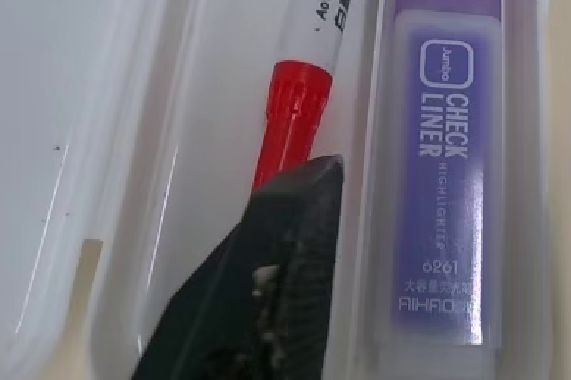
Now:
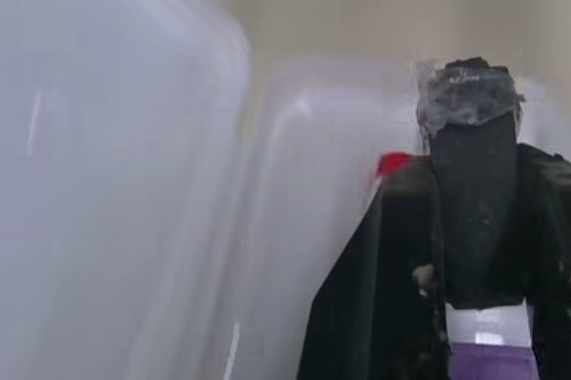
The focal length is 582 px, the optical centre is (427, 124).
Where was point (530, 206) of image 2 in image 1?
on the gripper
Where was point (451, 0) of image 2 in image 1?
out of view
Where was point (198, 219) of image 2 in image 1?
out of view
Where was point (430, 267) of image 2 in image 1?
on the gripper
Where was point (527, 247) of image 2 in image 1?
on the gripper
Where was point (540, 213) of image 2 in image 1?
on the gripper
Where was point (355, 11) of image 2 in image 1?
out of view
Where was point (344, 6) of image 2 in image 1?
out of view
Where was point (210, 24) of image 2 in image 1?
out of view
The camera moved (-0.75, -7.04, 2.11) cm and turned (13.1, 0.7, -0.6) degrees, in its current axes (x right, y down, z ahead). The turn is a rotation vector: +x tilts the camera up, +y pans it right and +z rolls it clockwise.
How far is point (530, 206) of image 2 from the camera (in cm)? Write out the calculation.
Match in image 1: it moves with the camera, so can't triangulate
Depth by eye ≈ 8.2 cm
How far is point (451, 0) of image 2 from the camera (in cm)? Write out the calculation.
Match in image 1: out of view, so can't triangulate
Depth by eye ≈ 21.4 cm
